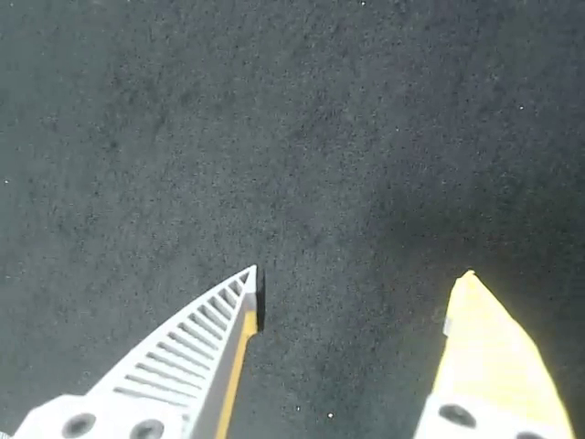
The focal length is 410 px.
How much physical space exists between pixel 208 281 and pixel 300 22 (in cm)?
12.5

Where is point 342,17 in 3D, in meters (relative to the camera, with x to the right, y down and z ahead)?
(0.025, -0.083, 0.176)

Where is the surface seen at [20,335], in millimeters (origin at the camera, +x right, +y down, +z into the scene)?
(-143, 66, 227)

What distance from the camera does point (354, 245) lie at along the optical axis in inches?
7.27

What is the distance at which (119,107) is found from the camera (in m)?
0.201

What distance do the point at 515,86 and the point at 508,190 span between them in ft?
0.135

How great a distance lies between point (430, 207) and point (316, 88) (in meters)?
0.070

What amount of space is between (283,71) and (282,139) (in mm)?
29

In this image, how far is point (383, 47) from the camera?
0.570ft

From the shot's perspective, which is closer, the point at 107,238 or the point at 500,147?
the point at 500,147

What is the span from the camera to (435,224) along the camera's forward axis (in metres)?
0.177

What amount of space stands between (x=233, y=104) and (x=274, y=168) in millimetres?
35

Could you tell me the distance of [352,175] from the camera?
18.2 centimetres

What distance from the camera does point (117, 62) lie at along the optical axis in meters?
0.199

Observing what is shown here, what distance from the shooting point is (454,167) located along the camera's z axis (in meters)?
0.173

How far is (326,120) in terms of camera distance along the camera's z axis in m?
0.182

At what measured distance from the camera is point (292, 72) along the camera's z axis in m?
0.183

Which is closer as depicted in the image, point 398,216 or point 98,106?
point 398,216

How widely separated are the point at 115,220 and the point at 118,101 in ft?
0.190

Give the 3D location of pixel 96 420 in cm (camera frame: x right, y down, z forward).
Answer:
(-3.2, 3.5, 7.2)

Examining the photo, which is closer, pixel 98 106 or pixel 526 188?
pixel 526 188
